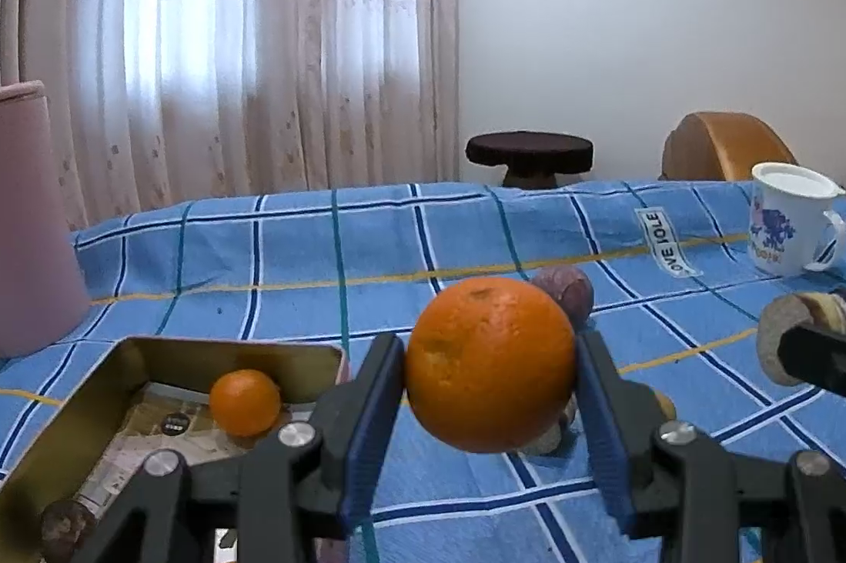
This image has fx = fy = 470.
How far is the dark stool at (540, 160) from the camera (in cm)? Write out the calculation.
True size ~ 57.5 cm
Edges: (468, 160), (593, 160)
Size in pixels = 593 - 468 = 125 px
Distance from the camera = focal length * true size / size in pixels = 470 * 57.5 / 125 = 216.2 cm
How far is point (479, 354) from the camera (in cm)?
10.4
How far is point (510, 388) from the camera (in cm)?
10.1
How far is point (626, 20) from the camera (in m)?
2.31
